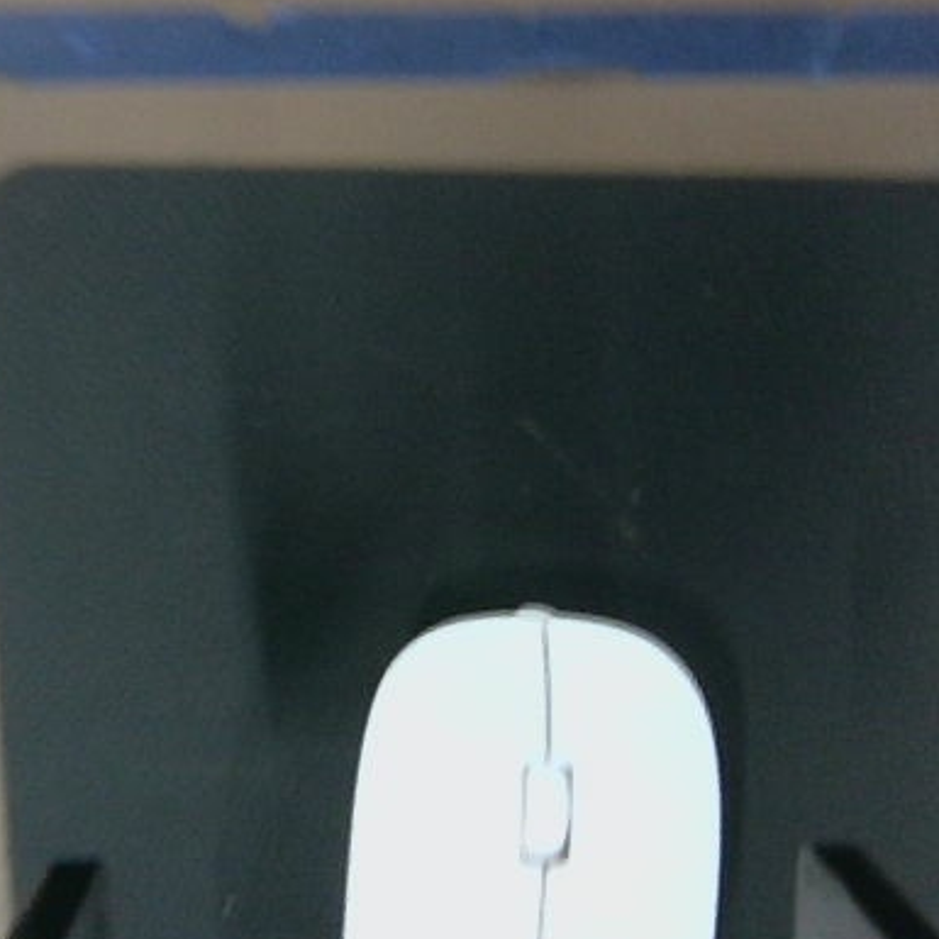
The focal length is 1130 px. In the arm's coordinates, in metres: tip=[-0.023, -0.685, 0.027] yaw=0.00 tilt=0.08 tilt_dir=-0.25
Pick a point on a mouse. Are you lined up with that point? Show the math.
Mouse: pixel (535, 859)
Going straight down, the gripper lands at: (441, 859)
Error right in the picture: about 0.013 m
Error up in the picture: about -0.001 m
Picture right, in the arm's axes = (cos(yaw), sin(yaw)) = (cos(0.00), sin(0.00)) = (1.000, 0.000)
Picture up, in the arm's axes = (-sin(yaw), cos(yaw)) = (0.000, 1.000)
Move = error right * picture right + error up * picture up = 0.013 * (1.000, 0.000) + (-0.001) * (0.000, 1.000) = (0.013, -0.001) m
Goal = tip + move = (-0.023, -0.685) + (0.013, -0.001) = (-0.010, -0.686) m
Distance to move = sqrt(0.013^2 + (-0.001)^2) = 0.013 m
Lined up (within 0.02 m)? 0.013 < 0.02, so yes
